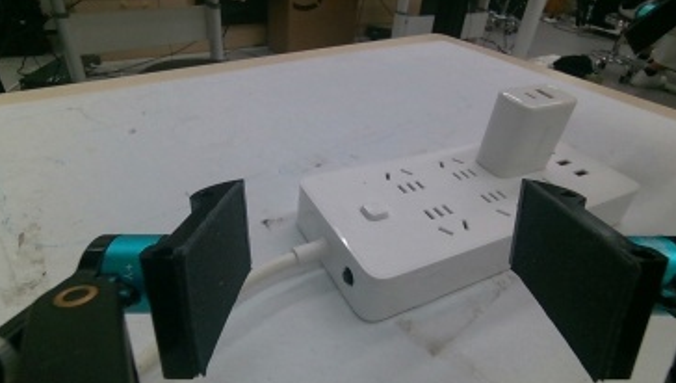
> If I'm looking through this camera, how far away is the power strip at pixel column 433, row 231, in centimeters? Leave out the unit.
20.3
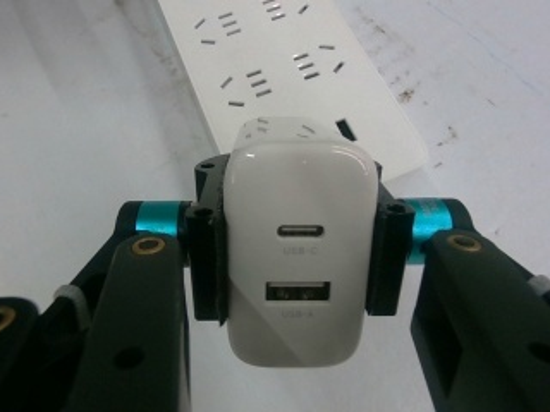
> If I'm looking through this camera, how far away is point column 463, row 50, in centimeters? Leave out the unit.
22.6
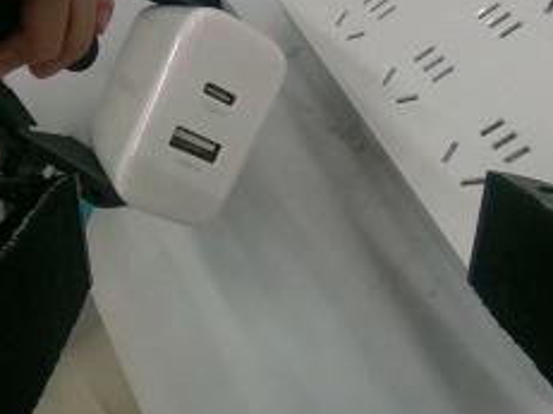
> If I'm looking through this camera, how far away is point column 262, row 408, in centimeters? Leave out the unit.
19.1
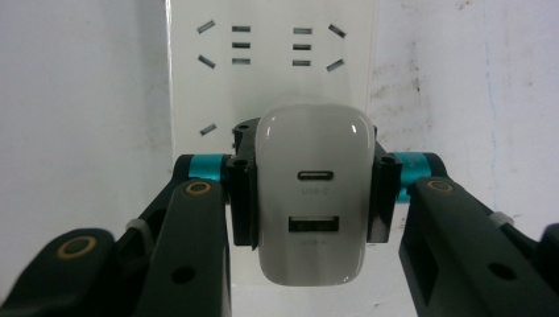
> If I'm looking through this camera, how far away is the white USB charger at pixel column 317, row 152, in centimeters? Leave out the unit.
8.3
